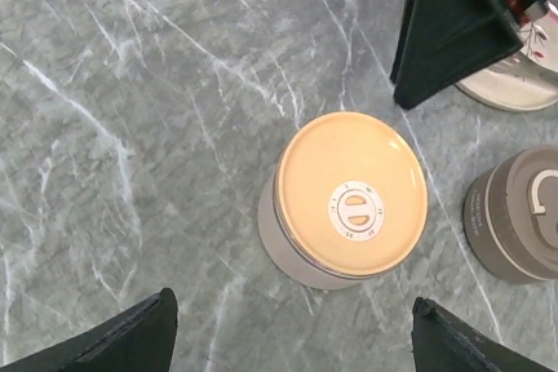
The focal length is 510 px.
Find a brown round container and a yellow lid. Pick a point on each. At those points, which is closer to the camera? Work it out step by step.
Brown round container: pixel (537, 212), depth ≈ 41.7 cm
Yellow lid: pixel (350, 189), depth ≈ 35.5 cm
Comparison: 35.5 < 41.7
Closer to the camera: yellow lid
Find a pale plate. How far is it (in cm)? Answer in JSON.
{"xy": [552, 44], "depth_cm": 55.3}
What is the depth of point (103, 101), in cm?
38.4
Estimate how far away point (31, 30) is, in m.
0.378
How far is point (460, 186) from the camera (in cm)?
47.7
